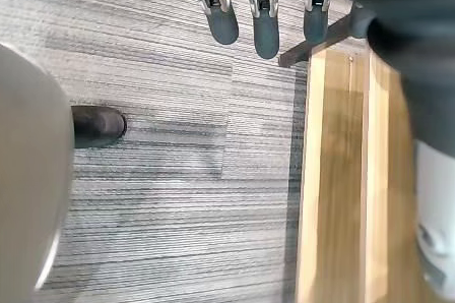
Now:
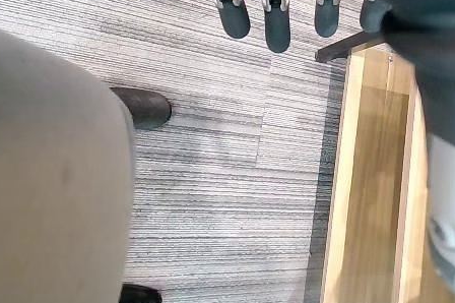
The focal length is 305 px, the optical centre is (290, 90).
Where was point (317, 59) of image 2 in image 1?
[280, 64]
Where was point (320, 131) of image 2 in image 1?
[287, 137]
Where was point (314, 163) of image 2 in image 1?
[283, 169]
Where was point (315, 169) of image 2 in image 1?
[284, 175]
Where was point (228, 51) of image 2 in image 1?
[185, 60]
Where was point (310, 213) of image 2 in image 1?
[282, 221]
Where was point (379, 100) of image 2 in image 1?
[342, 101]
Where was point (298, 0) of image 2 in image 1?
hidden
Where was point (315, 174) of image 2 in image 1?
[285, 181]
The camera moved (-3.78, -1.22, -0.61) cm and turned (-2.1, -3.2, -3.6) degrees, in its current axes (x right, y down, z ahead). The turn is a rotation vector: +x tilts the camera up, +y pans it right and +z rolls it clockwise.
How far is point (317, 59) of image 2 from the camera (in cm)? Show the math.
Match in image 1: (280, 64)
Lens distortion: small
With the camera's turn undone = (280, 64) rotated by (2.1, 3.2, 3.6) degrees = (299, 53)
Shift in x = 299 − 317 = -18 px
Pixels from centre = 299 − 290 = 9 px
Depth = (focal length × move right − pixels from centre × move ahead) ÷ shift = (305 × (-3.78) − 9 × (-0.61)) ÷ (-18) = (-1152.9 − (-5.49)) ÷ (-18) = -1147.41 ÷ (-18) = 63.7 cm
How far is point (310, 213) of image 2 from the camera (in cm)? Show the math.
Match in image 1: (282, 221)
Lens distortion: small
With the camera's turn undone = (282, 221) rotated by (2.1, 3.2, 3.6) degrees = (291, 208)
Shift in x = 291 − 310 = -19 px
Pixels from centre = 291 − 290 = 1 px
Depth = (focal length × move right − pixels from centre × move ahead) ÷ shift = (305 × (-3.78) − 1 × (-0.61)) ÷ (-19) = (-1152.9 − (-0.61)) ÷ (-19) = -1152.29 ÷ (-19) = 60.6 cm
